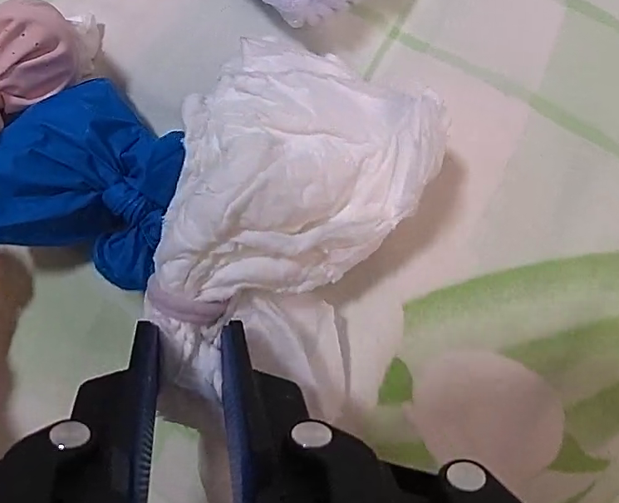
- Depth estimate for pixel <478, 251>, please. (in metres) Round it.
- Around 0.15 m
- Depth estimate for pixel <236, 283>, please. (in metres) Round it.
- Around 0.12 m
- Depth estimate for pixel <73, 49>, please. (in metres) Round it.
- Around 0.15 m
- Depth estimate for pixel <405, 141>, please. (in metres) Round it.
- Around 0.13 m
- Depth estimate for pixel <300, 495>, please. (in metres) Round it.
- Around 0.08 m
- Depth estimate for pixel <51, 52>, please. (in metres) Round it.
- Around 0.15 m
